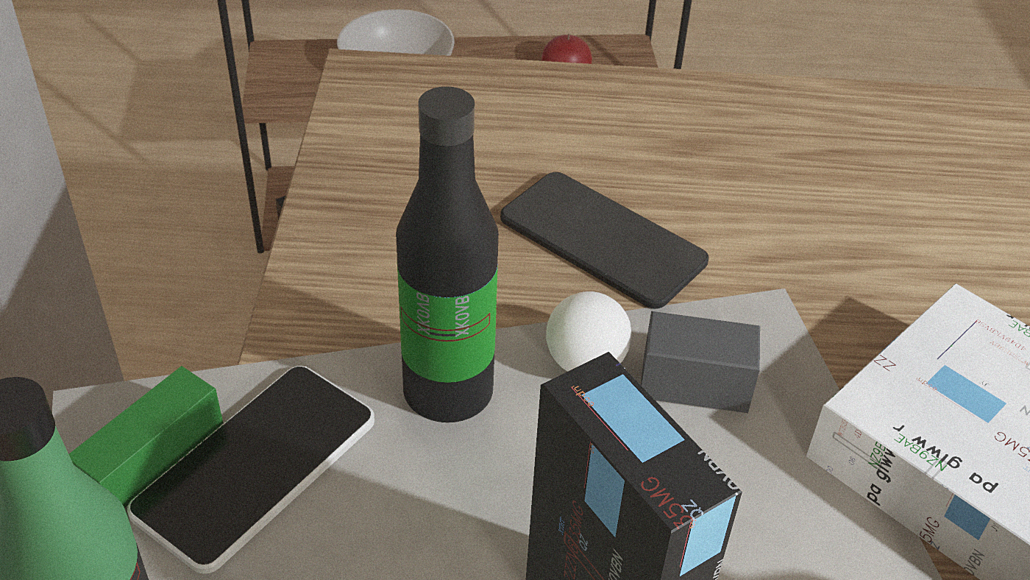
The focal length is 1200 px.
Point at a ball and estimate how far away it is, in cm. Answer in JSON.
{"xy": [587, 330], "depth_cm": 77.0}
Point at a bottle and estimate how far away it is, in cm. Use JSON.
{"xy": [447, 269], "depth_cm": 68.0}
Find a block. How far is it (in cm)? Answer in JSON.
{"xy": [150, 435], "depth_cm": 71.6}
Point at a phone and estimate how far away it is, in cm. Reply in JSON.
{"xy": [605, 239], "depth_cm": 89.5}
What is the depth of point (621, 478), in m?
0.53
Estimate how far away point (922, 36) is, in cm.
248.8
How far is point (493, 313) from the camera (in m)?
0.73
